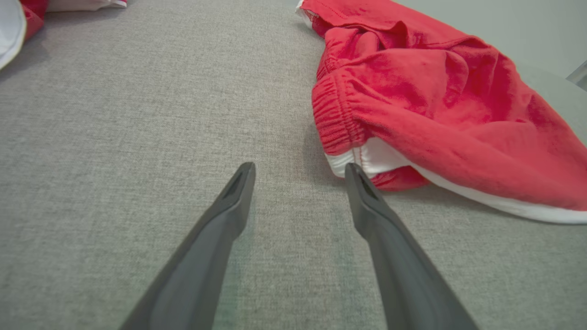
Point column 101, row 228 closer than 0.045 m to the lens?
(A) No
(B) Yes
A
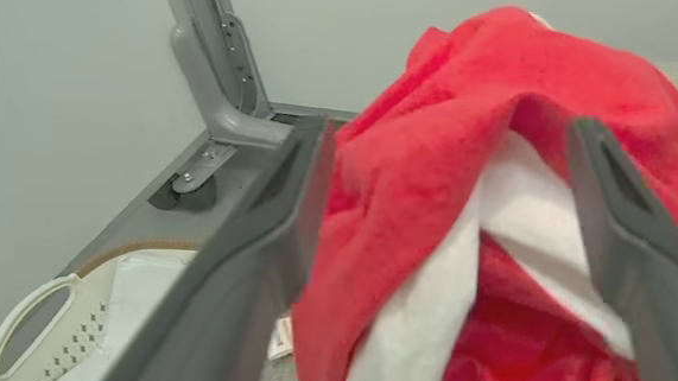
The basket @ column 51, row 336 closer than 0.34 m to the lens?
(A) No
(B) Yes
A
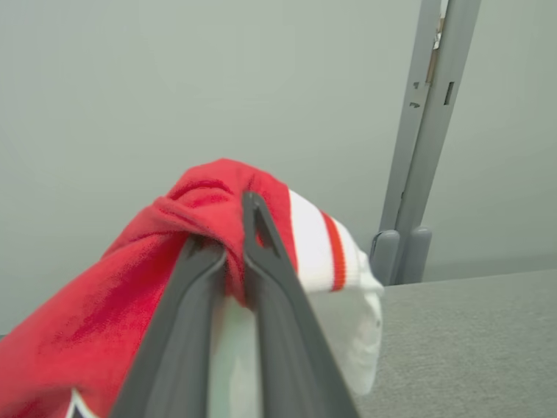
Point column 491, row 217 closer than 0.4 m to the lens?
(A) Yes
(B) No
B
